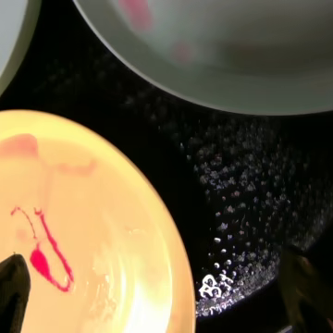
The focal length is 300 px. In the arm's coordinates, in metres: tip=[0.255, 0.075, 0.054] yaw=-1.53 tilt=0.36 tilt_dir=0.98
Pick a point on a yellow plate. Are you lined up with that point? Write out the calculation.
Yellow plate: pixel (37, 213)
Going straight down, the gripper lands at: (172, 224)
Error right in the picture ≈ -0.081 m
Error up in the picture ≈ -0.010 m, after correcting for the viewing angle (in raw pixels, the point is above the landing spot)
Picture right, in the arm's axes = (cos(yaw), sin(yaw)) = (cos(-1.53), sin(-1.53)) = (0.041, -0.999)
Picture up, in the arm's axes = (-sin(yaw), cos(yaw)) = (0.999, 0.041)
Move = error right × picture right + error up × picture up = -0.081 × (0.041, -0.999) + (-0.010) × (0.999, 0.041) = (-0.013, 0.081) m
New position = tip + move = (0.255, 0.075) + (-0.013, 0.081) = (0.242, 0.156) m
Length of the move = √((-0.013)² + 0.081²) = 0.082 m
Lined up (within 0.02 m)? 0.082 ≥ 0.02, so no
